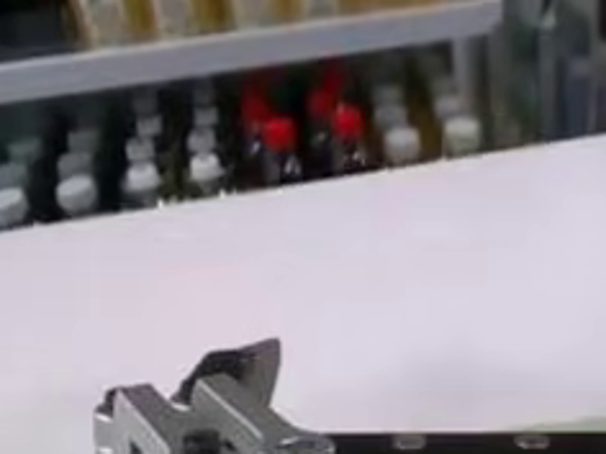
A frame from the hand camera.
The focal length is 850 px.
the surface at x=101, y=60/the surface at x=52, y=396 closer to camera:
the surface at x=52, y=396
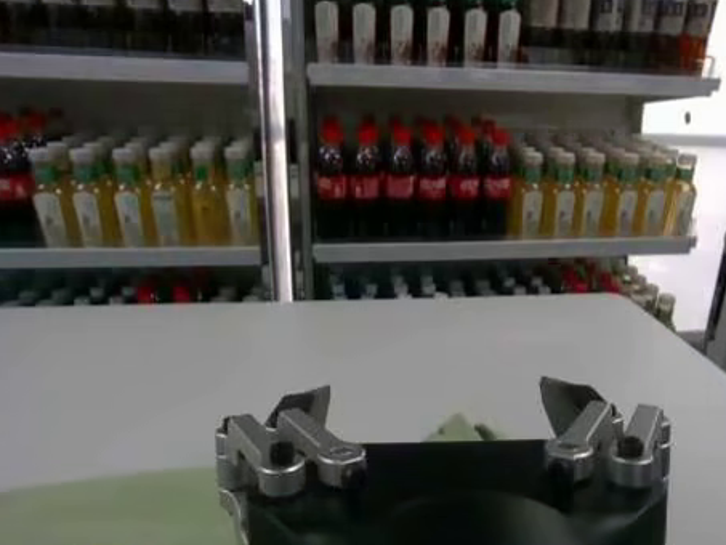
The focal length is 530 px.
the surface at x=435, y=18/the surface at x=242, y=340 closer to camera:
the surface at x=242, y=340
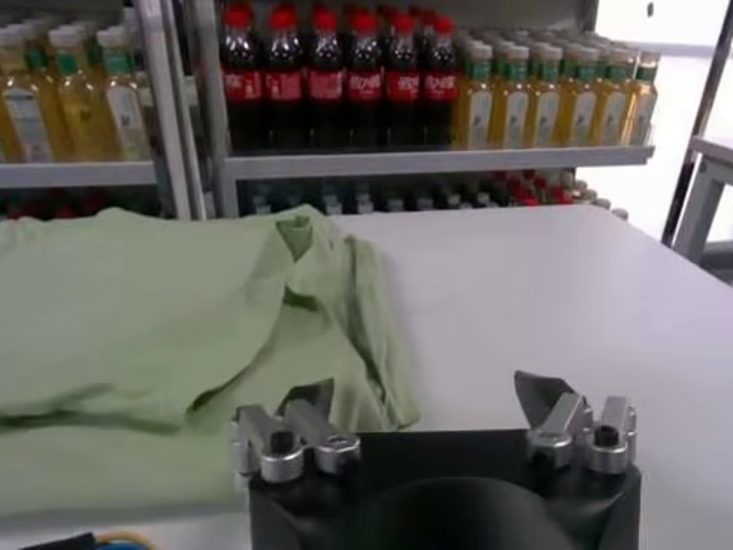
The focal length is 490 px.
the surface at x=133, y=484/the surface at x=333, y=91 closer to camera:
the surface at x=133, y=484
